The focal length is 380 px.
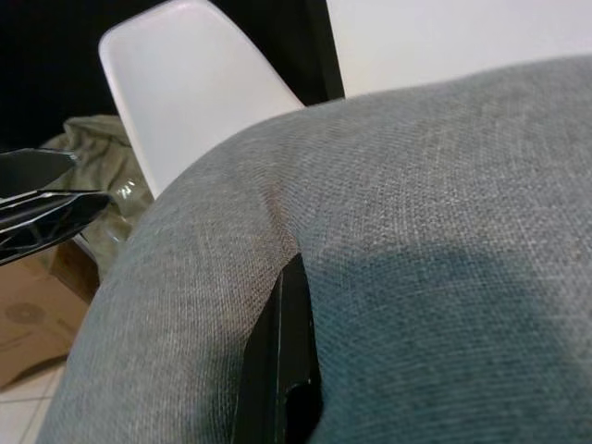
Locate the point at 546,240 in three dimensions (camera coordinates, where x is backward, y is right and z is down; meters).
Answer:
(-0.067, 0.046, 0.004)

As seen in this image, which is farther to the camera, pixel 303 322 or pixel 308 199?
pixel 308 199

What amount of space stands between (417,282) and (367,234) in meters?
0.015

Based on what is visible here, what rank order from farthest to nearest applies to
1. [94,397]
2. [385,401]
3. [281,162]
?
1. [281,162]
2. [94,397]
3. [385,401]

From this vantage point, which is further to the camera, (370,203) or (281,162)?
(281,162)

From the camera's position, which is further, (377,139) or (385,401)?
(377,139)

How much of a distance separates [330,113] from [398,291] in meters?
0.081

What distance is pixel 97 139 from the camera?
0.761 metres

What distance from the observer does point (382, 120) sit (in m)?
0.108

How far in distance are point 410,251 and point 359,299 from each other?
0.045 feet

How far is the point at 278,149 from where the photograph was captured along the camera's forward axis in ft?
0.426

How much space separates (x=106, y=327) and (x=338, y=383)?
0.065m

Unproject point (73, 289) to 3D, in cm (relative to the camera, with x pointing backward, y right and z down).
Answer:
(-85.9, -50.9, 16.4)

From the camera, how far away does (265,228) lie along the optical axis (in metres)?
0.111

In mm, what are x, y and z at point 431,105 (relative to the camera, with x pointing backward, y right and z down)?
(-103, 38, -31)

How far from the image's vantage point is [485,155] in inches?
3.21

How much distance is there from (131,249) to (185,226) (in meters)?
0.021

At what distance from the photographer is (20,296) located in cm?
85.6

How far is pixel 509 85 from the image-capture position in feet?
0.330

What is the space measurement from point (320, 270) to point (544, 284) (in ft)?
0.136

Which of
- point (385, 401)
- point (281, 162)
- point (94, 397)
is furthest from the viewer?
point (281, 162)

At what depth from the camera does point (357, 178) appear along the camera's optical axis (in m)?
0.092

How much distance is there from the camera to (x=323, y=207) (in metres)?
0.094
